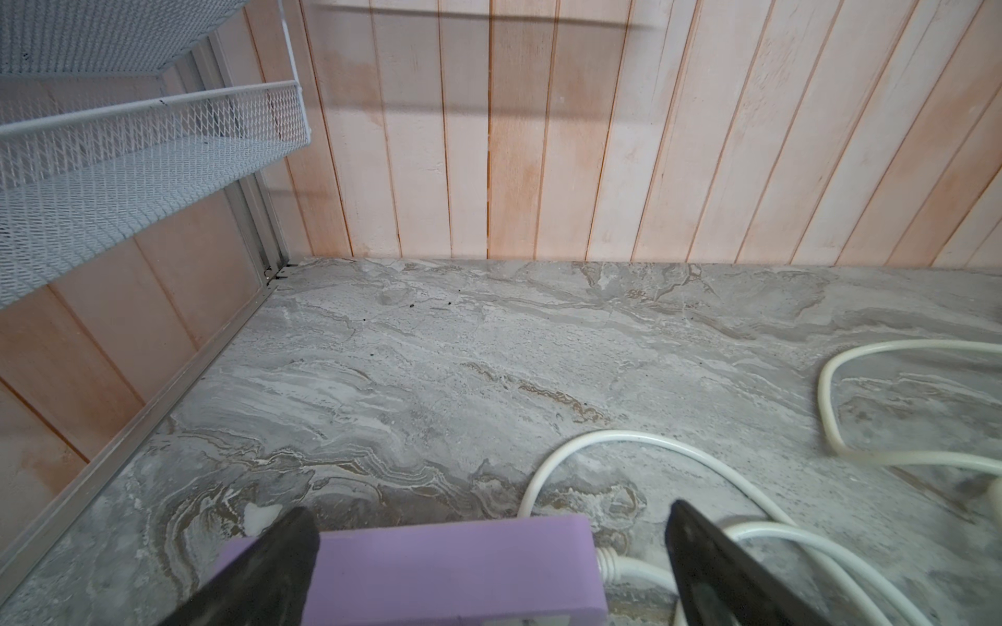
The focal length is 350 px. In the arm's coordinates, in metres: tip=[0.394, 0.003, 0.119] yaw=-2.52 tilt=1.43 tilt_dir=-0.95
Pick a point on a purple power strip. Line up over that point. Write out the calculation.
Purple power strip: pixel (499, 572)
Spot straight below the gripper: (491, 616)
Error right in the image: about 0.003 m
Error up in the image: about 0.014 m
Image right, in the arm's axes = (cos(yaw), sin(yaw)) = (cos(-2.52), sin(-2.52)) = (-0.813, -0.582)
Image up, in the arm's axes = (-sin(yaw), cos(yaw)) = (0.582, -0.813)
Move = error right * image right + error up * image up = 0.003 * (-0.813, -0.582) + 0.014 * (0.582, -0.813) = (0.006, -0.013) m
Target = tip + move = (0.394, 0.003) + (0.006, -0.013) = (0.400, -0.010) m
Distance to move = sqrt(0.006^2 + (-0.013)^2) = 0.014 m
Lined up before moving (within 0.02 m)? 0.014 < 0.02, so yes
